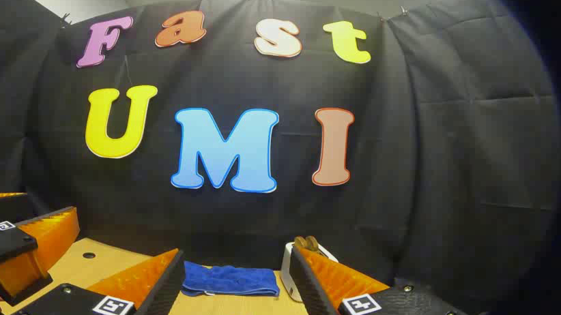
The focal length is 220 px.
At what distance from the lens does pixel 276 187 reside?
73.7cm

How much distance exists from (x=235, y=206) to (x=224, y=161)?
17.7 centimetres

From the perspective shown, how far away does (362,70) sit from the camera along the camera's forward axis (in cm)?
82.9

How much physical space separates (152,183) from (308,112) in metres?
0.625

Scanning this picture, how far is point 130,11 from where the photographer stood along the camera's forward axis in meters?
0.652

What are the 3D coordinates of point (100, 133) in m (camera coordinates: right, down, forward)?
(-0.665, -0.109, 0.612)

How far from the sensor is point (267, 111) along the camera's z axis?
73.6 centimetres

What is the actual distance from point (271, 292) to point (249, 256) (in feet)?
0.683

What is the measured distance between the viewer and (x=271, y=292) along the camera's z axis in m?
0.550

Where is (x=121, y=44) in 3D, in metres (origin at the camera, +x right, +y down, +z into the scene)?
(-0.651, -0.574, 0.639)

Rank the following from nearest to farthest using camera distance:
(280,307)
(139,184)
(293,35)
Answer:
(280,307) → (139,184) → (293,35)

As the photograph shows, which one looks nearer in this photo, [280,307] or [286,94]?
[280,307]

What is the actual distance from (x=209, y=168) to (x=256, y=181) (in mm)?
165

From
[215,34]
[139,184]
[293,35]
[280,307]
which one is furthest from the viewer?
[293,35]

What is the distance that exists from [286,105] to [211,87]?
276 millimetres

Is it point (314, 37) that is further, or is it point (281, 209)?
point (314, 37)

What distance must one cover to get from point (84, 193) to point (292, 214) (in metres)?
0.824

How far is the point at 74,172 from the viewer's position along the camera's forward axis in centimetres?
57.3

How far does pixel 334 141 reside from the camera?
2.553 ft

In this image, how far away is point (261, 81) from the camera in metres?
0.753

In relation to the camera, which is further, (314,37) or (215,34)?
(314,37)

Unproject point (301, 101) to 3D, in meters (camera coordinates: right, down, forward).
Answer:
(0.081, -0.229, 0.770)

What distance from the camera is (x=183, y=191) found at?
0.690 metres
